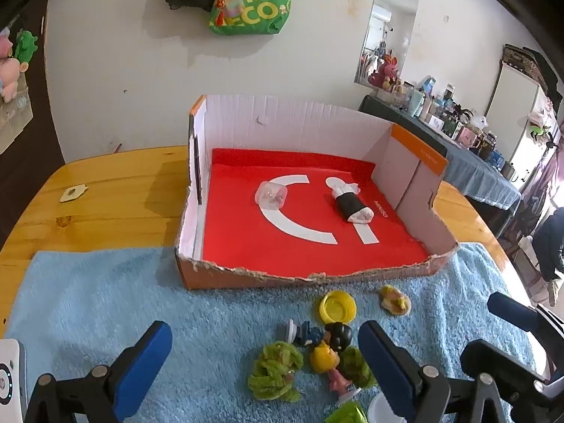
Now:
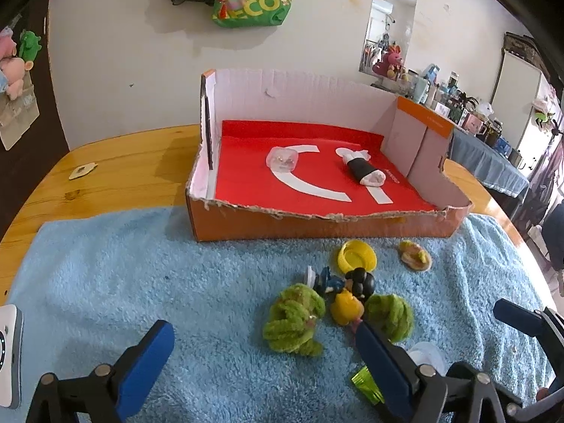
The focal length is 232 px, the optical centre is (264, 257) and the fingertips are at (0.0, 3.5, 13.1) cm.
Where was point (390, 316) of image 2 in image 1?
[363, 369]
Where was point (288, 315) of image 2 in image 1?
[269, 373]
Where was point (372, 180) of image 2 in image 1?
[360, 217]
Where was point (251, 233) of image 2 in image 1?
[237, 285]
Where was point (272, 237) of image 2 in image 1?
[258, 287]
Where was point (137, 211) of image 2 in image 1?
[129, 251]
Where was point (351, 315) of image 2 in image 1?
[327, 367]
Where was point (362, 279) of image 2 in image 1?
[340, 333]
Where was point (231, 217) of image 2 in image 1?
[219, 276]
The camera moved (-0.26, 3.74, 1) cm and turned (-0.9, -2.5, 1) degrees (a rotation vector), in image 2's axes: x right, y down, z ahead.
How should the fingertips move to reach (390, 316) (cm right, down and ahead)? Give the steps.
In image 1: (363, 369)
Lens distortion: too large to triangulate
Estimated depth ≈ 12.3 cm
Right of the camera ≈ 7.7 cm
Down from the camera ≈ 3.6 cm
Offset = (right, down, depth) - fingertips = (7.7, 3.6, 12.3) - (0.0, 3.5, 13.1) = (7.7, 0.1, -0.8) cm
Between the fingers? no
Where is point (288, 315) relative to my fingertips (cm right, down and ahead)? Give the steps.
In image 1: (269, 373)
Lens distortion: too large to triangulate
Estimated depth ≈ 11.7 cm
Right of the camera = (x - centre x) × depth / focal length = (288 - 264) × 11.7 / 232 = 1.2 cm
Down from the camera = (y - centre y) × depth / focal length = (315 - 257) × 11.7 / 232 = 2.9 cm
Offset = (right, down, depth) - fingertips = (1.2, 2.9, 11.7) - (0.0, 3.5, 13.1) = (1.2, -0.6, -1.4) cm
Between the fingers? yes
